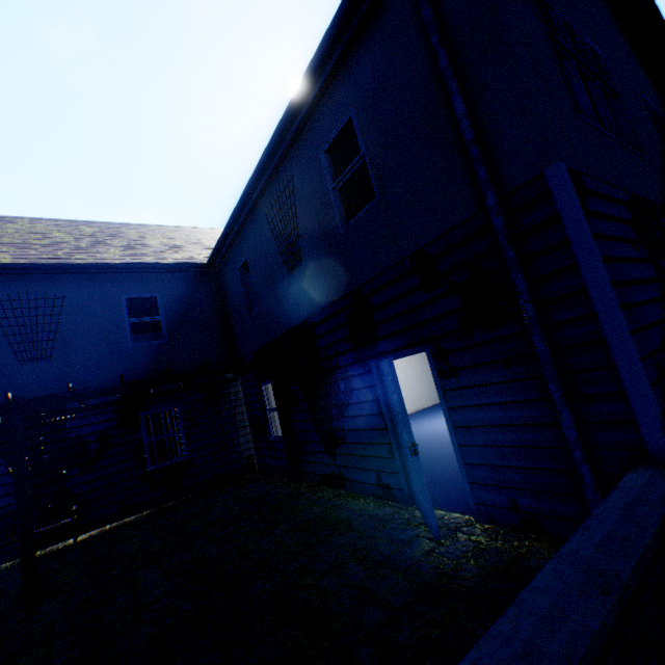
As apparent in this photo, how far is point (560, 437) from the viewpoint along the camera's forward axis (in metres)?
3.24

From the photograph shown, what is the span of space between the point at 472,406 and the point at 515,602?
8.11 ft

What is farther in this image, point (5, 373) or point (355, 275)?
point (5, 373)

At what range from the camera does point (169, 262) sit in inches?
418

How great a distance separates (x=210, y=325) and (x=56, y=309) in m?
3.97

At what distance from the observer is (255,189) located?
7.59 metres

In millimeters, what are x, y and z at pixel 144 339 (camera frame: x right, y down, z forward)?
(-9360, 337, 16594)

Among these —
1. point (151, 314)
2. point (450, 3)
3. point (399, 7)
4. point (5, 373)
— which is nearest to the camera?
point (450, 3)

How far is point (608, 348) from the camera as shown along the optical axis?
9.37 feet

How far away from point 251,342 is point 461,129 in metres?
7.53

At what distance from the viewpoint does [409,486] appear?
5113mm

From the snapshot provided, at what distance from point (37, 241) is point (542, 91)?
13524 millimetres

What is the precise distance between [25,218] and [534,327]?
17812 millimetres

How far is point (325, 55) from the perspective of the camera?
16.1 feet

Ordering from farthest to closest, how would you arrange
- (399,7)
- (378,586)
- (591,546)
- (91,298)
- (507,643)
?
(91,298), (399,7), (378,586), (591,546), (507,643)

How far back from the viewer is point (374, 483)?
5.72 metres

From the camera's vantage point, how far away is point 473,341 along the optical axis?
3887 mm

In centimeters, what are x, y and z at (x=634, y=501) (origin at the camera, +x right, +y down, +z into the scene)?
(201, 113, 222)

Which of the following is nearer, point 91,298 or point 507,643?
point 507,643

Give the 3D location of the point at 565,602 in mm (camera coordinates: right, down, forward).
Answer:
(1093, 1263, 1558)

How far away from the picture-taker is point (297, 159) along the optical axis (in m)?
6.51

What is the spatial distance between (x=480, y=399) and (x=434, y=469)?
3167 millimetres

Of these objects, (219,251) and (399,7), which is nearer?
(399,7)
